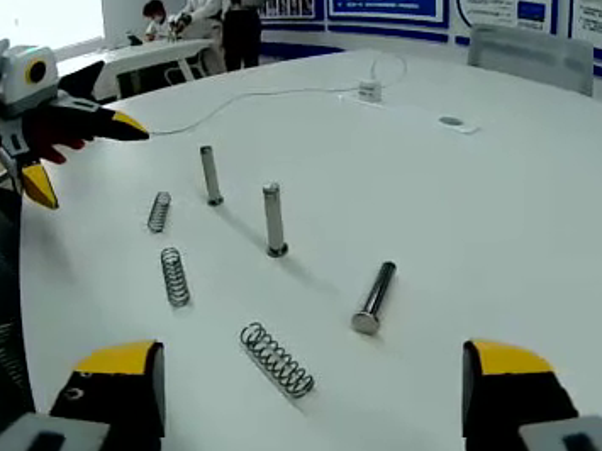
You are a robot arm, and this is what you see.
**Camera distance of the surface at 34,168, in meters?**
0.239 meters

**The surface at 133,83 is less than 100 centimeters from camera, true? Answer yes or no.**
no

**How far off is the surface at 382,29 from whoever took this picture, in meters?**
2.412 meters

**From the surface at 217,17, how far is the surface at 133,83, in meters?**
1.007 meters

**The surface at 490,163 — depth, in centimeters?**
38.8 centimeters

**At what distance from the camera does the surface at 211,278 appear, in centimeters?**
25.7 centimeters

